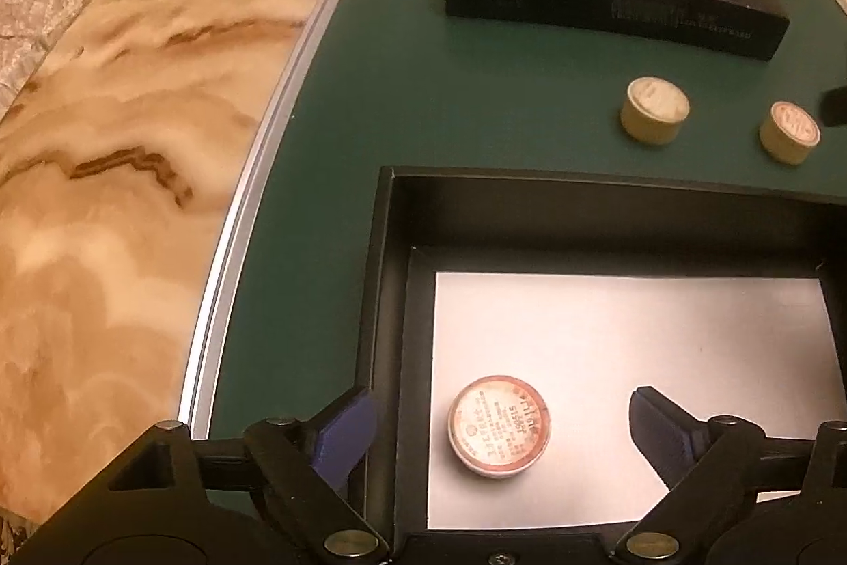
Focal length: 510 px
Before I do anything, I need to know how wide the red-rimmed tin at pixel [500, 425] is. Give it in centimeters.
Around 4.1 centimeters, I'd say.
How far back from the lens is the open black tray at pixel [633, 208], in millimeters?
228 millimeters or so.
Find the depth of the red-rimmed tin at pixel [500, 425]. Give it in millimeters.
Roughly 192 millimeters from the viewpoint.
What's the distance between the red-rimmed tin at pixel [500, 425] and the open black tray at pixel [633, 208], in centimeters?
Estimated: 11.3 centimeters.
